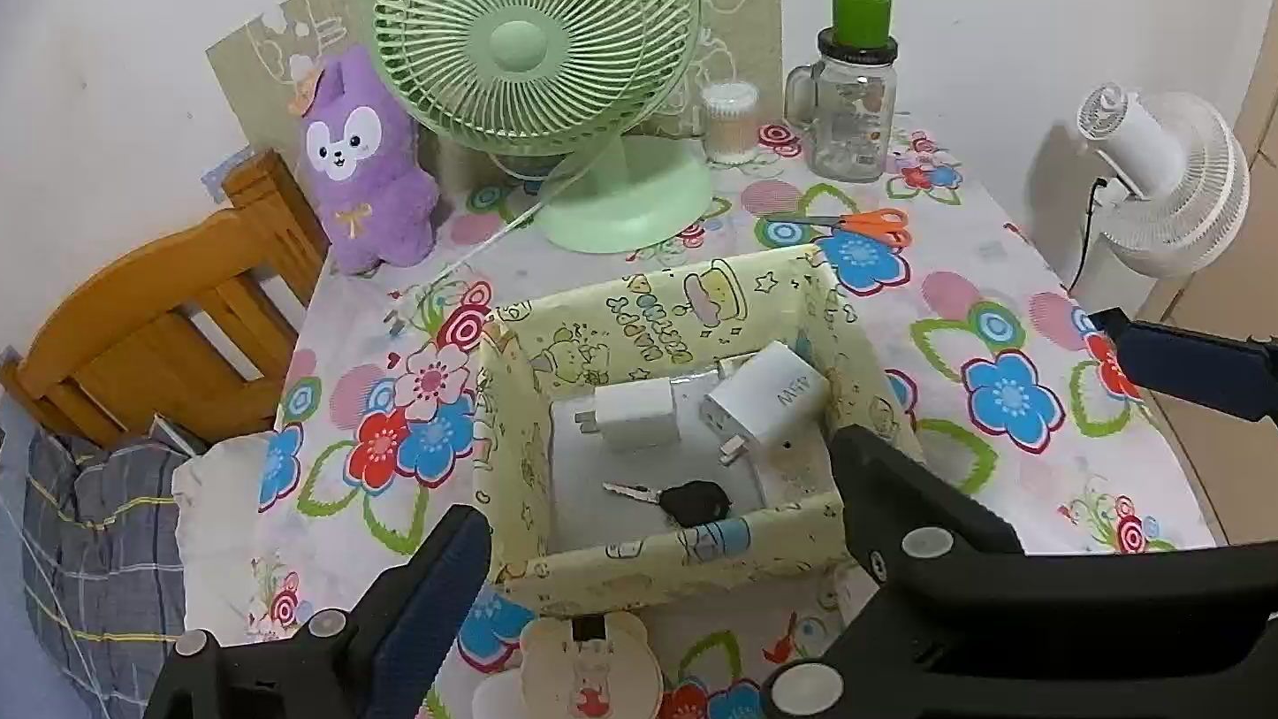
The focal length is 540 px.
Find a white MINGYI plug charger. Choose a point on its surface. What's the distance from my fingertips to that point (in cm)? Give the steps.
Where the fingertips would meet: at (688, 503), depth ≈ 13.1 cm
White MINGYI plug charger: at (753, 408), depth ≈ 28.9 cm
Forward = object depth - fingertip depth = 28.9 - 13.1 = 15.8 cm
Right of the fingertips ≈ 3.5 cm
Down from the fingertips ≈ -1.0 cm
Total distance = sqrt(forward^2 + right^2 + down^2) = sqrt(15.8^2 + 3.5^2 + (-1.0)^2) = 16.2 cm
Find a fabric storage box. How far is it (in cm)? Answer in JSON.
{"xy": [680, 320], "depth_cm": 32.2}
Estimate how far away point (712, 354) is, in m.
0.347
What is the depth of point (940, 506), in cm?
7.2
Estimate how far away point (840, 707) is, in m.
0.045
